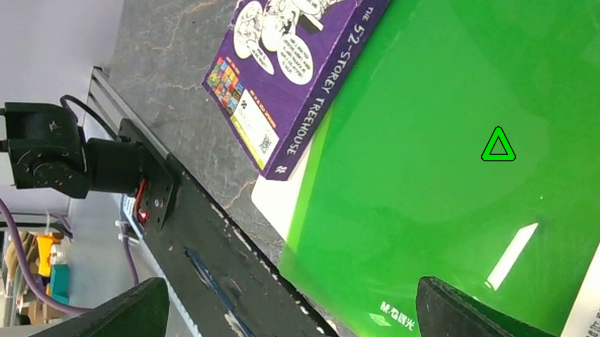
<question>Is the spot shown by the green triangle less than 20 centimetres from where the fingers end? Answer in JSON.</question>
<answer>{"estimate": true}</answer>
